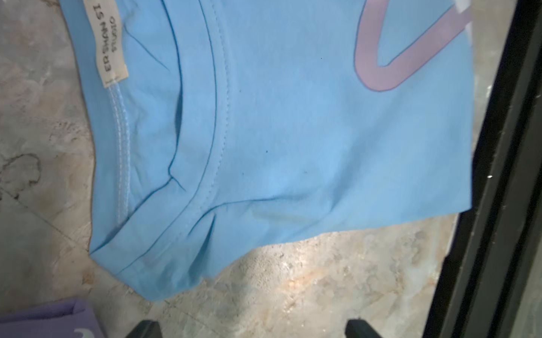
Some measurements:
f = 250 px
How far does the spot at pixel (x=491, y=200) lie from the point of view of this shot in cm?

The depth is 18.5 centimeters.

What's the range from the camera to the spot at pixel (x=163, y=35) in cm?

The depth is 12.9 centimeters.

Find the distance between the spot at pixel (x=22, y=324) and the camera. In cm, please.

11.0 centimeters from the camera.

How far is it from the spot at pixel (x=338, y=36) over to the spot at pixel (x=323, y=104) in cm?

~3.6 centimeters

How far is the spot at pixel (x=338, y=36) from me, looking through this camera in cm?

15.0 centimeters.

Distance of the spot at pixel (x=0, y=111) from the lens in cm?

I'd say 12.0 centimeters.

